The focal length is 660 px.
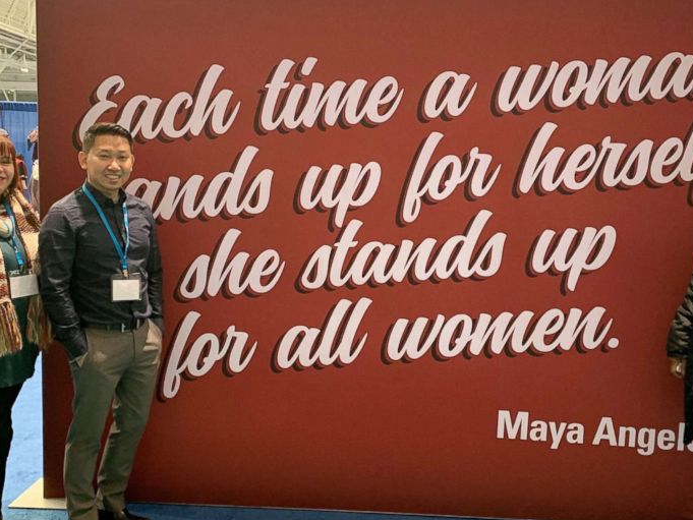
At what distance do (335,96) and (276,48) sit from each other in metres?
0.34

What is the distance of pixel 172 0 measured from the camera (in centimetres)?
300

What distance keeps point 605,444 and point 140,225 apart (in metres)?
2.27

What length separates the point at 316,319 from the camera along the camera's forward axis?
3.06m

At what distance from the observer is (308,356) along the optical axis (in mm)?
3074

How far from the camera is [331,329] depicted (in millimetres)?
3052

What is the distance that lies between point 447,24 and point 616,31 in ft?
2.43

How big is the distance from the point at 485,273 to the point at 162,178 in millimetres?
1534

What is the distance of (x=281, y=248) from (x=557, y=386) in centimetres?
141

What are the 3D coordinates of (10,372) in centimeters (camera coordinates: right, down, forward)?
(-122, 41, 250)

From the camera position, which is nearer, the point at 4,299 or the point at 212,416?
the point at 4,299

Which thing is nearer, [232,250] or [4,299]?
[4,299]

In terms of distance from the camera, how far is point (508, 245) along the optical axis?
2939 mm

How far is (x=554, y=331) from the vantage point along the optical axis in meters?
2.94

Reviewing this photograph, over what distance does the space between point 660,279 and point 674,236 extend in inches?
7.8

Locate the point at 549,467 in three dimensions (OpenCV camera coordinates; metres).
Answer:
(0.94, 0.96, 2.99)

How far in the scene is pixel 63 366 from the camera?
3109 mm

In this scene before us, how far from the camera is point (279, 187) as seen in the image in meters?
3.03

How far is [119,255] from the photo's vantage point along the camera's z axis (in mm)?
2643

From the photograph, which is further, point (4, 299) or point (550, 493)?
point (550, 493)

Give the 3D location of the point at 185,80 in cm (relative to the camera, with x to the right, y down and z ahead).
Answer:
(-72, -81, 303)
